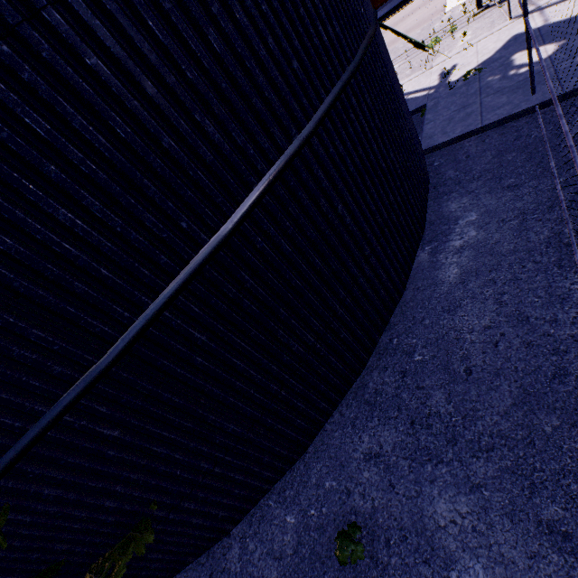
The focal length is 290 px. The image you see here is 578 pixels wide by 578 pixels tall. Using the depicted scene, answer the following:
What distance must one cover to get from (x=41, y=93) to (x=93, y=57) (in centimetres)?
41

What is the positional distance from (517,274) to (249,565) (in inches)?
201

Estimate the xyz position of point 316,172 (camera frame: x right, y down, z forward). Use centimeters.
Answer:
(31, -131, 326)

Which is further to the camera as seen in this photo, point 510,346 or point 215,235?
point 510,346

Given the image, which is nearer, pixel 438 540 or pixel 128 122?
pixel 128 122

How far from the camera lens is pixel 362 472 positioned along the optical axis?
3.49m

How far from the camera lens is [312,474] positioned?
151 inches

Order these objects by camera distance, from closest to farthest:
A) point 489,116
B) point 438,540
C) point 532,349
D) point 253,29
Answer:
point 253,29, point 438,540, point 532,349, point 489,116

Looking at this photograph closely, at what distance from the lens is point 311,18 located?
3131 millimetres

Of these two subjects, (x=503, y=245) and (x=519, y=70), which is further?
(x=519, y=70)

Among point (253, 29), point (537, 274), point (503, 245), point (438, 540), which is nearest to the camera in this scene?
point (253, 29)

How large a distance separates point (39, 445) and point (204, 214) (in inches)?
94.0

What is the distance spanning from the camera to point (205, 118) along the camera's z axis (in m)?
2.42

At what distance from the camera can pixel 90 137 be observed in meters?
1.99

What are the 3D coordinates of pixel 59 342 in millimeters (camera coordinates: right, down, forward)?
(-1751, 409, 2201)

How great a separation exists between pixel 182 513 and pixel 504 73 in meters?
10.5

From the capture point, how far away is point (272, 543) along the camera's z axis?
11.8ft

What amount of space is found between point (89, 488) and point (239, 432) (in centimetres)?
149

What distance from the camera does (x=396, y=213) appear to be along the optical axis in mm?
4574

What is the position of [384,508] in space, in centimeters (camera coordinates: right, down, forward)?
(104, 240, 315)

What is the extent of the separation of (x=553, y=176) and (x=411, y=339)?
11.1ft

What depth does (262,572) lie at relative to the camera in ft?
11.4

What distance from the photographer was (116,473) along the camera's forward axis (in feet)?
9.34
